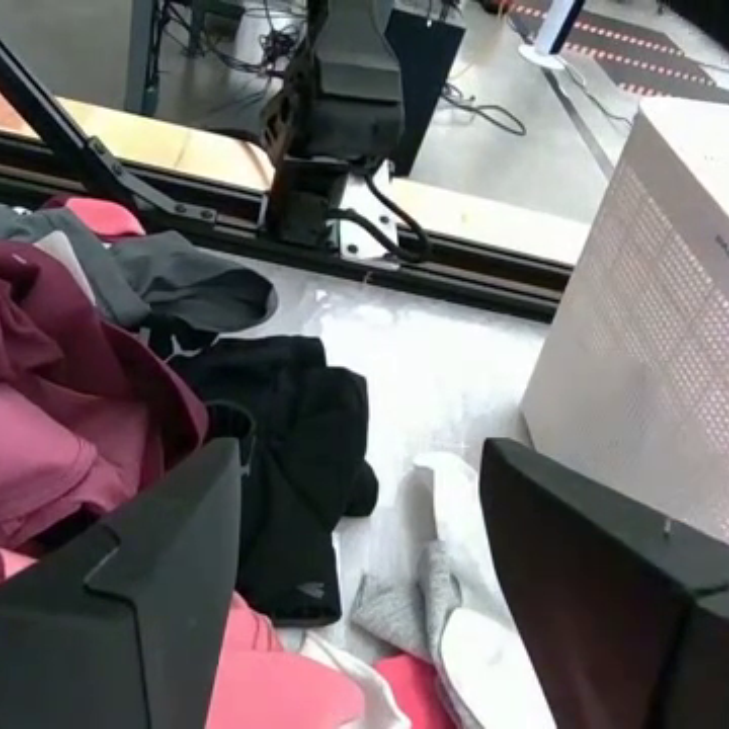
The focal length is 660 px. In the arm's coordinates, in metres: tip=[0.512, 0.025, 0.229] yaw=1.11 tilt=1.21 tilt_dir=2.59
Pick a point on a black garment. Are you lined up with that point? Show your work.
Black garment: at (298, 446)
Going straight down, the gripper lands: below the image
Offset right in the image: about 0.032 m
Offset up in the image: about 0.162 m
Image right, in the arm's axes = (cos(yaw), sin(yaw)) = (cos(1.11), sin(1.11)) = (0.445, 0.896)
Image up, in the arm's axes = (-sin(yaw), cos(yaw)) = (-0.896, 0.445)
Move = offset right * image right + offset up * image up = 0.032 * (0.445, 0.896) + 0.162 * (-0.896, 0.445) = (-0.131, 0.101) m
New position = tip + move = (0.512, 0.025) + (-0.131, 0.101) = (0.381, 0.126) m
Distance to move = sqrt((-0.131)^2 + 0.101^2) = 0.165 m
Lined up (within 0.02 m)? 0.165 >= 0.02, so no
